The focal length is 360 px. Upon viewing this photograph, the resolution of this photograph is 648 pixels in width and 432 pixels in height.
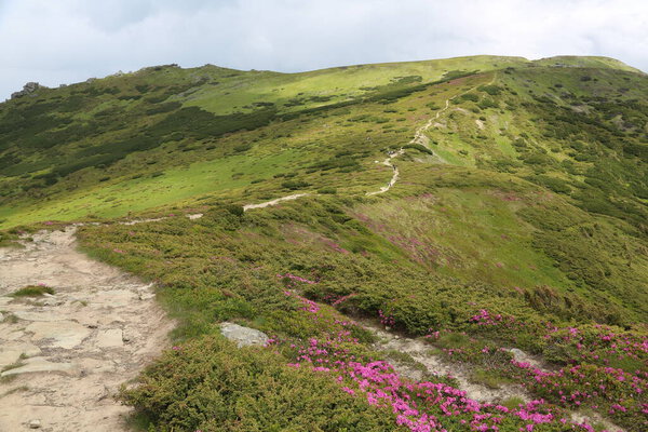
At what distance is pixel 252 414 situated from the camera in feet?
31.8

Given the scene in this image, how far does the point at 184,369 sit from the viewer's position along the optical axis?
36.1ft

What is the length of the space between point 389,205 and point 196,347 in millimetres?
39298

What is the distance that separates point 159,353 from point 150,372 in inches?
71.1

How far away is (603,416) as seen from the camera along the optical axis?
437 inches

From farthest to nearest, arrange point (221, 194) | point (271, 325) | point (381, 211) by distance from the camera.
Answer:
point (221, 194) > point (381, 211) > point (271, 325)

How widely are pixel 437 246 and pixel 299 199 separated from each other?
17946 mm

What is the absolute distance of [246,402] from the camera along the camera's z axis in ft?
33.2

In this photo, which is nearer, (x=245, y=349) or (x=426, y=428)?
(x=426, y=428)

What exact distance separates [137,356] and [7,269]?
13615 millimetres

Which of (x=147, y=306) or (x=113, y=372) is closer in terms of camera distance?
(x=113, y=372)

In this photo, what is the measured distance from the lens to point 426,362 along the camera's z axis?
1531 centimetres

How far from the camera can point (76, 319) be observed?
1502cm

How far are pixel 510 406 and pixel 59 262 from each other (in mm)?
25037

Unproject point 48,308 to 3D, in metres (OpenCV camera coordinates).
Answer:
(-12.22, 4.09, 15.84)

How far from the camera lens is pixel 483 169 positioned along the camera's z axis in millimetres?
78750

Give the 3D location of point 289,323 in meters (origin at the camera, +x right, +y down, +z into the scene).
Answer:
(-1.50, 4.75, 15.81)

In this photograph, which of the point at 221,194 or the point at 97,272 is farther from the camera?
the point at 221,194

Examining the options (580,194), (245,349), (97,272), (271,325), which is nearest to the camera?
(245,349)

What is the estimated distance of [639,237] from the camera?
63.2 meters

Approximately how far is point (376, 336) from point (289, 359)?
18.5ft

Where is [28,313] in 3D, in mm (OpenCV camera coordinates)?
(-12247, 4052, 14836)

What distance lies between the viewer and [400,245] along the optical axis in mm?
41500
